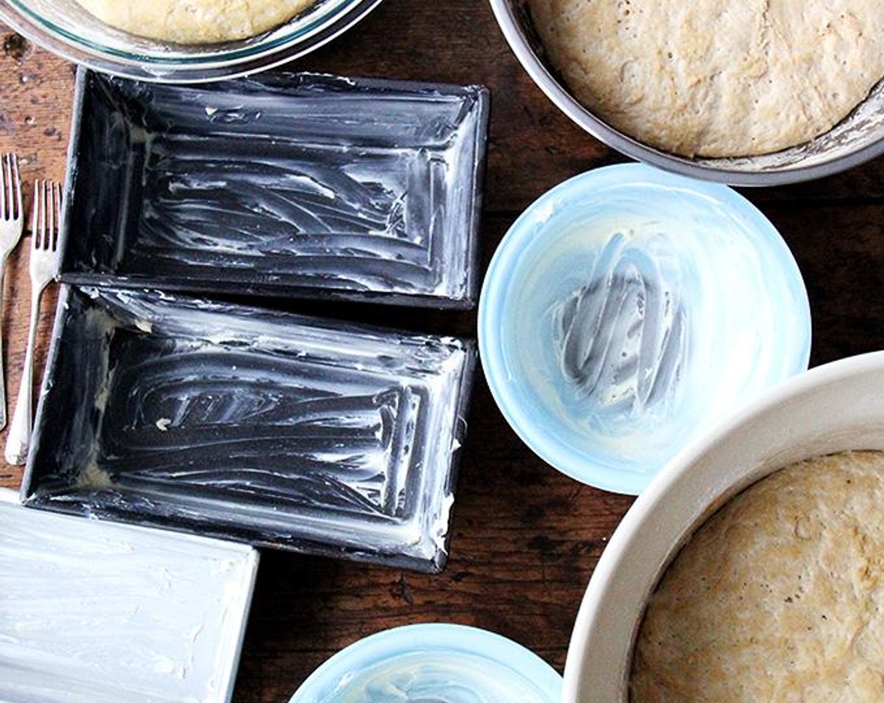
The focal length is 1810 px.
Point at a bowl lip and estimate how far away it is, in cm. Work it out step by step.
Location: (503, 277)
Edge pixels: (508, 423), (723, 184)
Size in pixels = √((723 - 508)² + (423 - 184)²) = 321 px
Actual size ≈ 17.2 cm
Distance from the camera = focal length × actual size / size in pixels = 1810 × 17.2 / 321 = 97.0 cm
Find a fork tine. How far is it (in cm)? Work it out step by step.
Location: (36, 213)
Edge pixels: (34, 248), (37, 179)
Size in pixels = √((37 - 34)² + (248 - 179)²) = 69 px
Actual size ≈ 3.8 cm
Distance from the camera = focal length × actual size / size in pixels = 1810 × 3.8 / 69 = 99.7 cm
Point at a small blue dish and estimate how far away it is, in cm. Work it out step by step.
Location: (635, 320)
Edge pixels: (500, 405), (775, 230)
Size in pixels = √((775 - 500)² + (405 - 230)²) = 326 px
Actual size ≈ 17.9 cm
Distance from the camera = focal length × actual size / size in pixels = 1810 × 17.9 / 326 = 99.4 cm
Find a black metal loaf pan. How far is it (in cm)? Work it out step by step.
Location: (252, 426)
Edge pixels: (43, 395), (457, 454)
Size in pixels = √((457 - 43)² + (454 - 395)²) = 418 px
Actual size ≈ 22.9 cm
Distance from the camera = focal length × actual size / size in pixels = 1810 × 22.9 / 418 = 99.2 cm
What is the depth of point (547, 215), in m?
0.98
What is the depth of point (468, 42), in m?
0.99
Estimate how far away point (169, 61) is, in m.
0.95
